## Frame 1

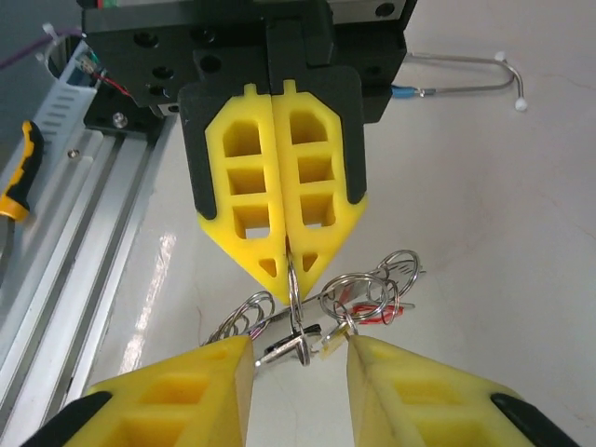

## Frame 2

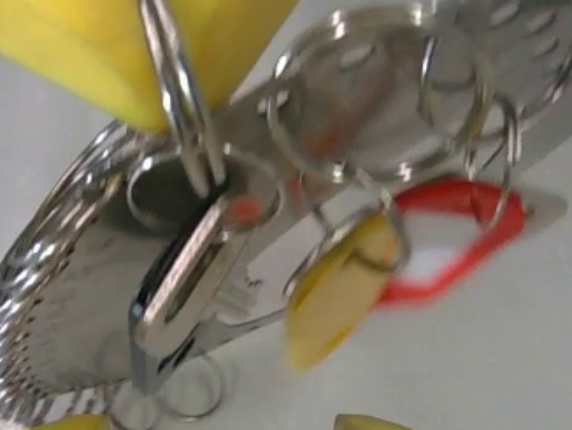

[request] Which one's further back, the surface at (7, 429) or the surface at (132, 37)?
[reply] the surface at (7, 429)
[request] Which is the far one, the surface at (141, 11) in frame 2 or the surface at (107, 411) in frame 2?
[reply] the surface at (107, 411) in frame 2
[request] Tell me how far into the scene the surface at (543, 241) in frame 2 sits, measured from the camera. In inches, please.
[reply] 9.8 inches
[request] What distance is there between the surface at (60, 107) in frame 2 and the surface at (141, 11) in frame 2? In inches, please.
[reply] 8.9 inches
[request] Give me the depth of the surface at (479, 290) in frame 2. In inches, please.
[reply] 9.4 inches
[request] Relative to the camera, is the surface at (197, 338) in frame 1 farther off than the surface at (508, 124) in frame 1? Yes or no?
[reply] no
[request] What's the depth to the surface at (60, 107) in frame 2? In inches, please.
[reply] 10.6 inches
